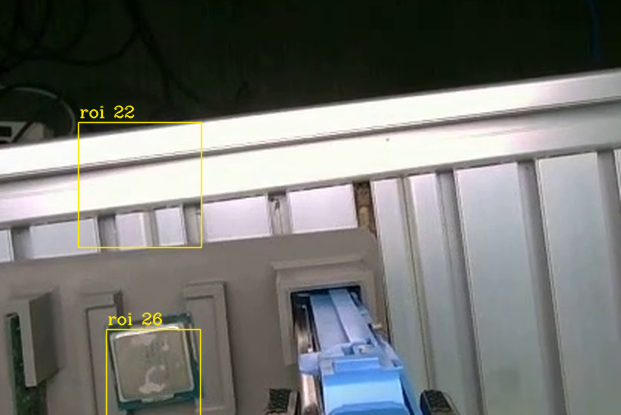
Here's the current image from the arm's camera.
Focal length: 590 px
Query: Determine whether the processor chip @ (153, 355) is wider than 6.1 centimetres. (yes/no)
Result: no
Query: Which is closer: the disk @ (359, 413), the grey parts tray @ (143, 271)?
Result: the disk
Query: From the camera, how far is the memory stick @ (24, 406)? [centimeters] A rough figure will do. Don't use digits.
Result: twenty-four centimetres
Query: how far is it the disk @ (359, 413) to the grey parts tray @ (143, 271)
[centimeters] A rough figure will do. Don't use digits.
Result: seventeen centimetres
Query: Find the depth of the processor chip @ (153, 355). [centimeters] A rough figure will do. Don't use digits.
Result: twenty-five centimetres
